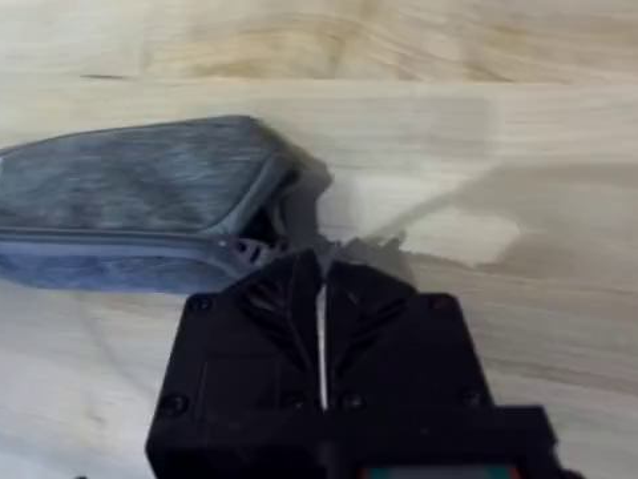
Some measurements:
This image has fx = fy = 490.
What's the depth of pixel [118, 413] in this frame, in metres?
0.297 m
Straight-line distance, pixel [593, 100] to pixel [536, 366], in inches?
4.9 in
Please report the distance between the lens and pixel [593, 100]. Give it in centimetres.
21.8 cm
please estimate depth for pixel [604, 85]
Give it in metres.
0.217 m
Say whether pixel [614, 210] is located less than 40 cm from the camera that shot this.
Yes
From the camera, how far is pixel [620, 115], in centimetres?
21.5 cm
